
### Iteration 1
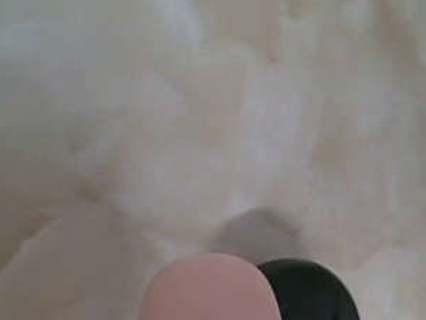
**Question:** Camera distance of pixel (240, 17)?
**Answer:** 15.5cm.


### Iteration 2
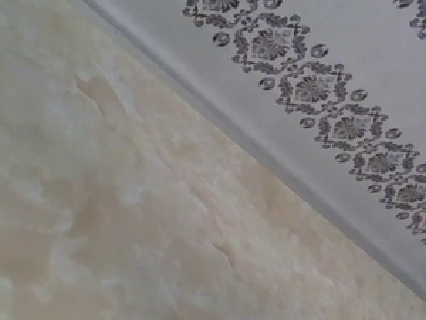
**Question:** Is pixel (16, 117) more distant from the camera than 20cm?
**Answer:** Yes.

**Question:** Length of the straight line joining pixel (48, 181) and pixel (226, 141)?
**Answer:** 19.4cm.

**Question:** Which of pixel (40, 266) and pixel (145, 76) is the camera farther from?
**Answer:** Pixel (145, 76).


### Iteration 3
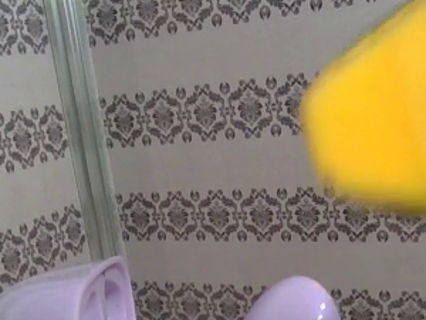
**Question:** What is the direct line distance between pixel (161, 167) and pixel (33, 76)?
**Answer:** 19.6cm.


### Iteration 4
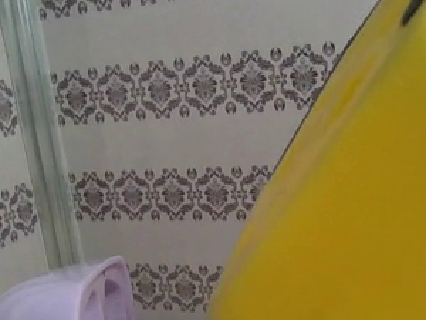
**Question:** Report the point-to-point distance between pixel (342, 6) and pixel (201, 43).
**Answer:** 16.5cm.

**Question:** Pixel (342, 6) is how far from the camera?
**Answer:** 61.2cm.

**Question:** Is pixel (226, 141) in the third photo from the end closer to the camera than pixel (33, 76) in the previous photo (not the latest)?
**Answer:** Yes.

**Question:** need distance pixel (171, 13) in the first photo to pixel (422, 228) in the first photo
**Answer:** 13.1cm.

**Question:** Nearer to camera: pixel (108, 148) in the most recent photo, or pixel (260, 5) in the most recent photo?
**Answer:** Pixel (260, 5) in the most recent photo.

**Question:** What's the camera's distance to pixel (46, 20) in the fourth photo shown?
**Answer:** 73.6cm.

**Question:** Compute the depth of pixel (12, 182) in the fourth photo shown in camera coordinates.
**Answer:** 72.6cm.

